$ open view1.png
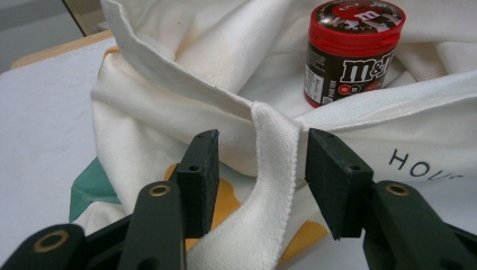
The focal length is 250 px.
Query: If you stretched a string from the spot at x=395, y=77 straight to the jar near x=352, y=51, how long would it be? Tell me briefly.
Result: Estimated: 9.2 cm.
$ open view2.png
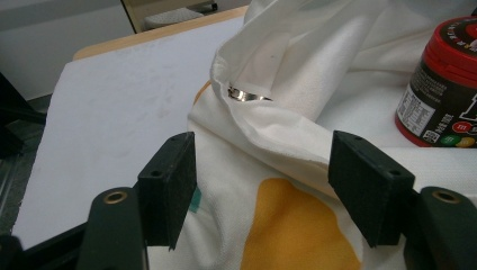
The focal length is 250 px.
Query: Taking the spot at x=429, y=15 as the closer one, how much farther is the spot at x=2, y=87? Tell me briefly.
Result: 99.7 cm more distance.
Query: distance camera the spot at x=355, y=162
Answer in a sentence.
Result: I'd say 8.6 cm.
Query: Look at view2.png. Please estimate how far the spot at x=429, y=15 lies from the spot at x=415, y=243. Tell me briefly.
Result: Estimated: 24.1 cm.
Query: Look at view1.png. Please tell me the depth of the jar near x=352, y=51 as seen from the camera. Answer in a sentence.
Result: It's about 16.6 cm away.
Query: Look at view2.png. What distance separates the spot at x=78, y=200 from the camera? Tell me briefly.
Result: Looks like 31.4 cm.
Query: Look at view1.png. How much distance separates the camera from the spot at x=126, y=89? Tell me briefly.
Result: 16.0 cm, roughly.
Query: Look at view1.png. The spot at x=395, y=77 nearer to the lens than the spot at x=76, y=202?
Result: no
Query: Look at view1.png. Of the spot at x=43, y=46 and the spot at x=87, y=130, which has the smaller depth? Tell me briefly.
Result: The spot at x=87, y=130, I think.
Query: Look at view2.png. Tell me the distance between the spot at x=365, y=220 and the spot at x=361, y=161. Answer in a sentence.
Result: My estimate is 1.9 cm.
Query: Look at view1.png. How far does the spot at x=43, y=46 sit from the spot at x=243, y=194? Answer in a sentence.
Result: My estimate is 141.9 cm.
